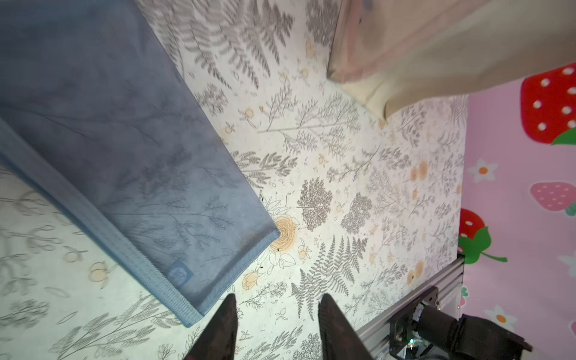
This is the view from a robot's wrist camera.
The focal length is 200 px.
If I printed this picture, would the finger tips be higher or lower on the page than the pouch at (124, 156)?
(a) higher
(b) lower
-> b
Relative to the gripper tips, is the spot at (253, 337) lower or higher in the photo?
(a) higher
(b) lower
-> b
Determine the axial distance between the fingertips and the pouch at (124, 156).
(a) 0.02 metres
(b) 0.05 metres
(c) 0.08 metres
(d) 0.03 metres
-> c
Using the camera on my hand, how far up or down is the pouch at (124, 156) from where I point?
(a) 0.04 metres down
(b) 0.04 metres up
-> b
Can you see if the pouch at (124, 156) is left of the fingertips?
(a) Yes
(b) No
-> a
